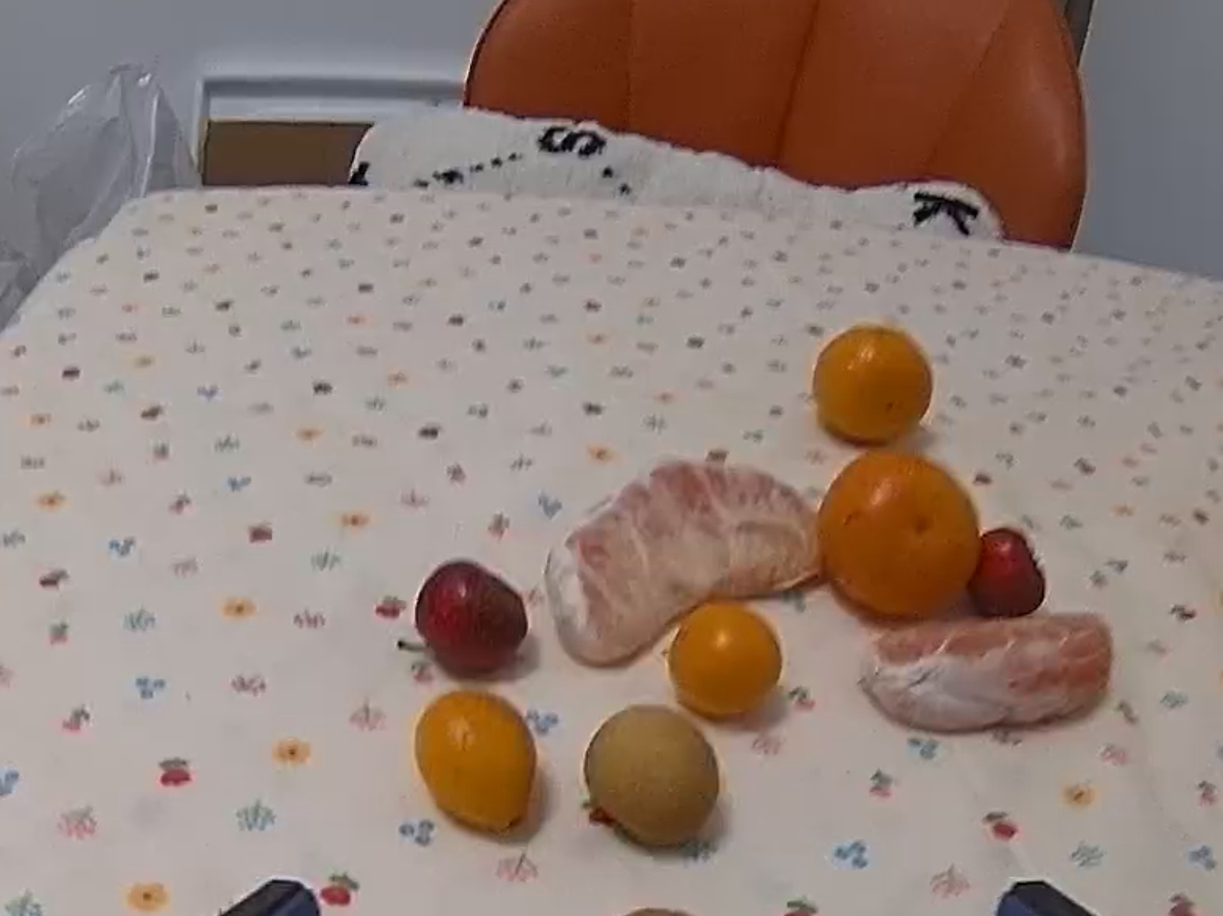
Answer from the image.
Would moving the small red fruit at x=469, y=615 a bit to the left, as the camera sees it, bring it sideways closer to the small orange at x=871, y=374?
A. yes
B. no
B
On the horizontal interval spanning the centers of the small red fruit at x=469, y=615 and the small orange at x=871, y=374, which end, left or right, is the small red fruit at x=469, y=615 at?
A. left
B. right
A
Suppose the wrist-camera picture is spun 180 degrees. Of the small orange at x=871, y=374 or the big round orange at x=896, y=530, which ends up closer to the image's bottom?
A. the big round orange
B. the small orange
B
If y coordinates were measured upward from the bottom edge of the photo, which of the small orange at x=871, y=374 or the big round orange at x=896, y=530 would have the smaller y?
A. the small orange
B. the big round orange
B
